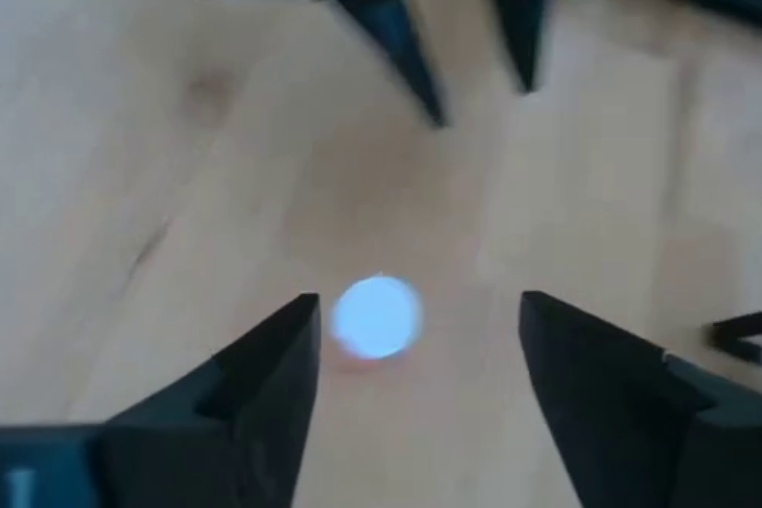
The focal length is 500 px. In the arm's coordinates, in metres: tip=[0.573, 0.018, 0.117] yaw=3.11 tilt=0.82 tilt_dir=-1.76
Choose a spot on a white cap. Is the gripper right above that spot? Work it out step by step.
White cap: at (375, 319)
Going straight down, the gripper lands at: (387, 360)
Error right in the image ≈ -0.004 m
Error up in the image ≈ 0.013 m
Image right, in the arm's axes = (cos(yaw), sin(yaw)) = (cos(3.11), sin(3.11)) = (-1.000, 0.032)
Image up, in the arm's axes = (-sin(yaw), cos(yaw)) = (-0.032, -1.000)
Move = error right × image right + error up × image up = -0.004 × (-1.000, 0.032) + 0.013 × (-0.032, -1.000) = (0.004, -0.013) m
New position = tip + move = (0.573, 0.018) + (0.004, -0.013) = (0.577, 0.005) m
Distance to move = √(0.004² + (-0.013)²) = 0.014 m
Lined up (within 0.02 m)? 0.014 < 0.02, so yes
